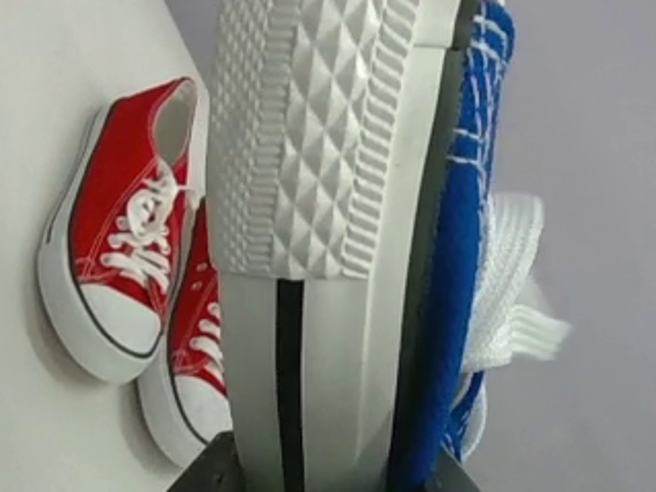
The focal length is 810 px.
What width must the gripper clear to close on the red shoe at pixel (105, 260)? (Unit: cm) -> Probably around 8.7 cm.
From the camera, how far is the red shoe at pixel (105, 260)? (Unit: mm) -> Roughly 525 mm.
